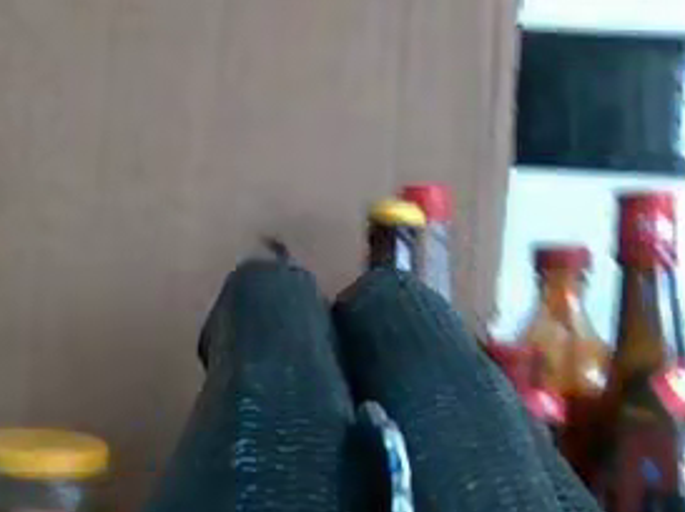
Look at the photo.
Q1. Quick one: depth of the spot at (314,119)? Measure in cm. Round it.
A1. approximately 66 cm

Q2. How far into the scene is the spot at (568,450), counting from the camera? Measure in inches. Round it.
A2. approximately 20 in

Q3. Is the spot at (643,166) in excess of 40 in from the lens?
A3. no

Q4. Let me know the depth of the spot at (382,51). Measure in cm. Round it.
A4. approximately 66 cm

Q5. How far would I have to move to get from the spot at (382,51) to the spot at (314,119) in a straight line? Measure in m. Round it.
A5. approximately 0.06 m

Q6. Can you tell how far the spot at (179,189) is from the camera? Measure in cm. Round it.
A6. approximately 65 cm

